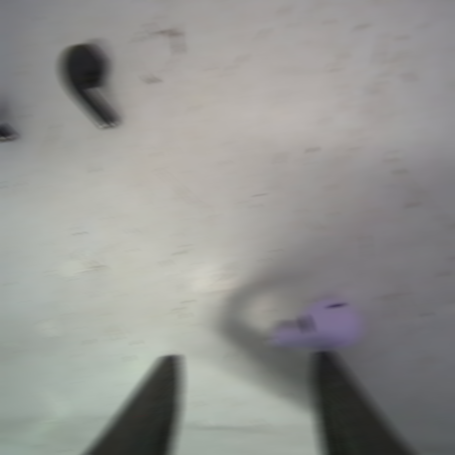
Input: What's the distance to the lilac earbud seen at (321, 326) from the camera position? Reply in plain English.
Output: Around 0.088 metres.
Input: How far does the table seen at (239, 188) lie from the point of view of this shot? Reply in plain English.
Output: 0.101 metres.
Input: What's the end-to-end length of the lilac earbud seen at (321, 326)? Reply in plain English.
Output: That's around 0.032 metres.
